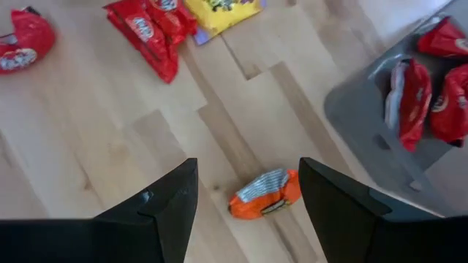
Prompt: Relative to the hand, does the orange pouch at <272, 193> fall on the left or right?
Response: The answer is right.

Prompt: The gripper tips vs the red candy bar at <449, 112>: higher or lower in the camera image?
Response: The gripper tips are lower in the camera image.

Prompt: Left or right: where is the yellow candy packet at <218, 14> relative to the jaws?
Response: Confirmed: left.

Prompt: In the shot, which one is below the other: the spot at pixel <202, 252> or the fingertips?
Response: The spot at pixel <202, 252> appears below the fingertips in the shot.

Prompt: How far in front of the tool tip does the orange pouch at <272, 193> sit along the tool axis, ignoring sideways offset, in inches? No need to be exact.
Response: 3 in in the pointing direction.

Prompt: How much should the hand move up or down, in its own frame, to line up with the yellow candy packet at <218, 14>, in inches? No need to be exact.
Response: It's 3 in up in the gripper's frame.

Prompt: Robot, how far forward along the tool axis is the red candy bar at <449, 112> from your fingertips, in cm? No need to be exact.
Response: Around 12 cm to go.

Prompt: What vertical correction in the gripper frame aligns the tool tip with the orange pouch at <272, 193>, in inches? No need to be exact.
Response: Move 3 in down.

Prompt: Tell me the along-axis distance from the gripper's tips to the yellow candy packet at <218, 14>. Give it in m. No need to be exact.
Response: 0.15 m ahead.

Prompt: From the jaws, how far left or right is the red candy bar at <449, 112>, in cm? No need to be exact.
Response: Estimate: 19 cm right.

